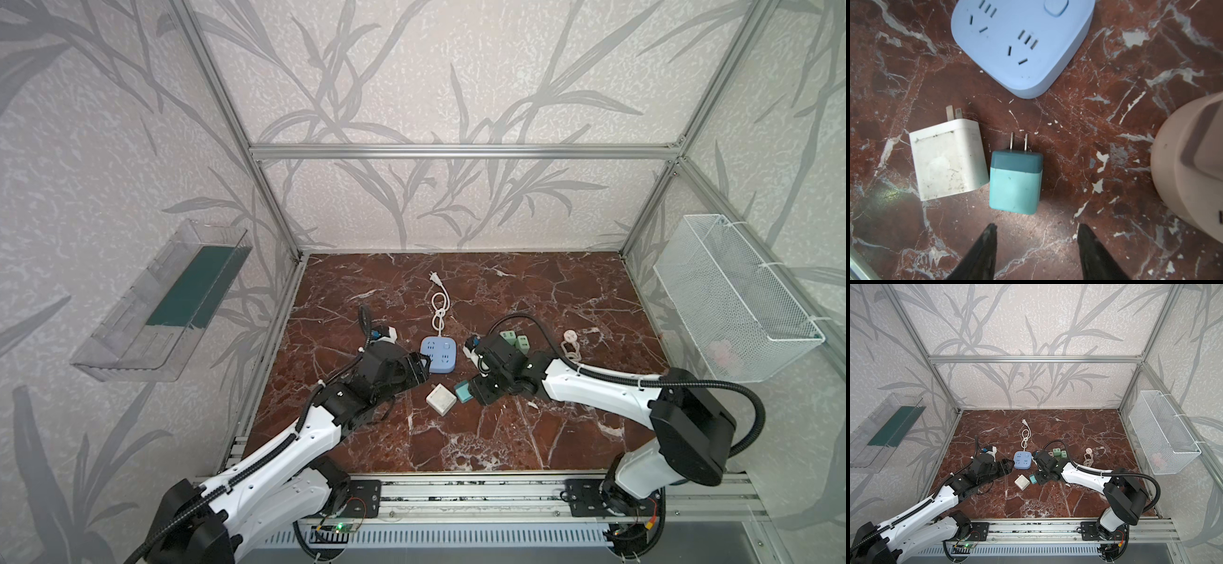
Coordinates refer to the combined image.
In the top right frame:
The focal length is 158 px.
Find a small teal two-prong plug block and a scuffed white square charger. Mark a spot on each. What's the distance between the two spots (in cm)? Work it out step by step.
Small teal two-prong plug block: pixel (1014, 181), depth ≈ 12.4 cm
Scuffed white square charger: pixel (948, 160), depth ≈ 12.9 cm
Gap across the image ≈ 5.7 cm
Depth gap = 12.9 - 12.4 = 0.5 cm
Straight-line distance = √(gap across the image² + depth gap²) = √(5.7² + 0.5²) = 5.7 cm
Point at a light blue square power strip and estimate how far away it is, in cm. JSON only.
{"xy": [1023, 41], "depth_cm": 12.0}
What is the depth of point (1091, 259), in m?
0.07
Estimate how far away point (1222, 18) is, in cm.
12.6
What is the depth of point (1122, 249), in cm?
13.6
